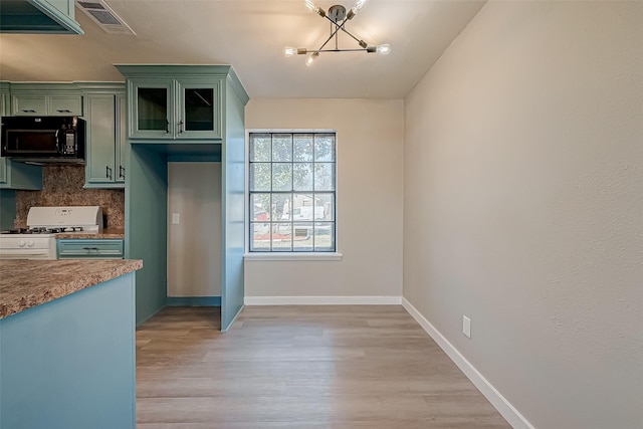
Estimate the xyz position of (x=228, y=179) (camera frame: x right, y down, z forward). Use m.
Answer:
(-0.92, -0.35, 2.87)

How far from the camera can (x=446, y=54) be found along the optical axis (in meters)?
2.40

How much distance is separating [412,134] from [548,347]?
8.01 ft

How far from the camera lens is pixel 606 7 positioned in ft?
3.53

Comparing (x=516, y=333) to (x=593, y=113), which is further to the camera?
(x=516, y=333)

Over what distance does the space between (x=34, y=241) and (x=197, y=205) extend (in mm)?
1479

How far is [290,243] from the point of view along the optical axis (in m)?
3.73

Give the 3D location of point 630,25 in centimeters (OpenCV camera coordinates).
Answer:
(106, -65, 100)

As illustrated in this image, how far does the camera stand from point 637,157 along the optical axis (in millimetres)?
972

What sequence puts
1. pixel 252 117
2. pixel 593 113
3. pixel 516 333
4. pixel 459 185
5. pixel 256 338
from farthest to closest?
pixel 252 117 > pixel 256 338 > pixel 459 185 > pixel 516 333 > pixel 593 113

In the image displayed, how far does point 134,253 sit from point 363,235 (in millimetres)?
2480

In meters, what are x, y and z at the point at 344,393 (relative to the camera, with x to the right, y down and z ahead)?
(0.15, 1.15, 1.86)

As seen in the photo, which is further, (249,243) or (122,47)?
(249,243)

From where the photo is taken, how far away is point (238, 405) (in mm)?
1744

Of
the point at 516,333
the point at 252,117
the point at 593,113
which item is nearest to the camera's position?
the point at 593,113

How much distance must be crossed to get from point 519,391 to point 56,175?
4690 mm

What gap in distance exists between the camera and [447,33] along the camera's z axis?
219cm

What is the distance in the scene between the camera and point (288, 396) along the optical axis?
182 cm

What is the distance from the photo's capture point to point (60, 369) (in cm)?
90

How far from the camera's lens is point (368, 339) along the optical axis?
2.64 meters

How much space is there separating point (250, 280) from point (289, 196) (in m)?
1.16

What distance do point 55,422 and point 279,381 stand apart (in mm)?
1329

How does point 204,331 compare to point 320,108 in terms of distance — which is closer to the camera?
point 204,331
